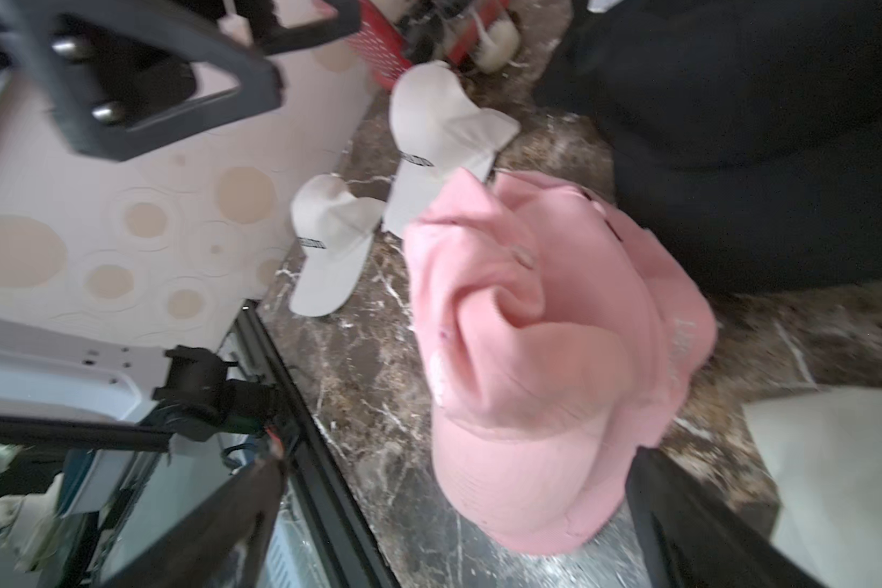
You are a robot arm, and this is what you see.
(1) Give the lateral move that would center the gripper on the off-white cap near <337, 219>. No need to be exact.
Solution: left by 0.17 m
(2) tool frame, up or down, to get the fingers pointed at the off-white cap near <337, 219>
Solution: down
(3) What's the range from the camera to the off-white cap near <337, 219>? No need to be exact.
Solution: around 0.48 m
